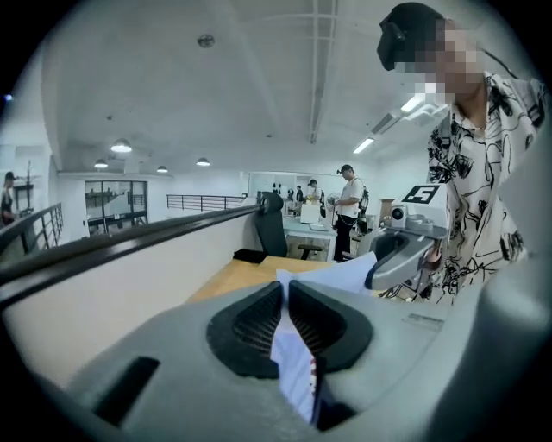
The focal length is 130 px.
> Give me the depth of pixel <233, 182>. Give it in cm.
530
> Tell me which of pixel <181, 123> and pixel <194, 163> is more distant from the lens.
pixel <194, 163>
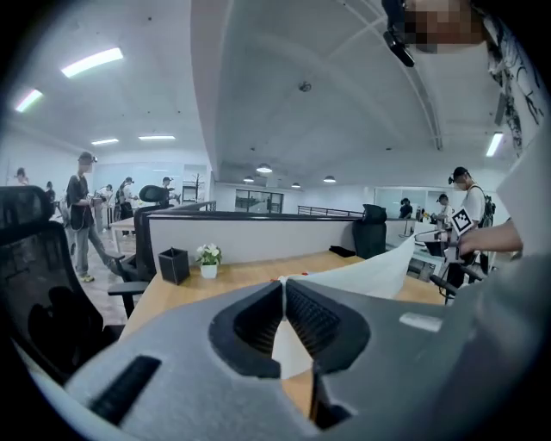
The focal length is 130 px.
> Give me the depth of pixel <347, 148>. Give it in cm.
426
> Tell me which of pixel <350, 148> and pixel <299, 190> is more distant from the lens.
pixel <299, 190>
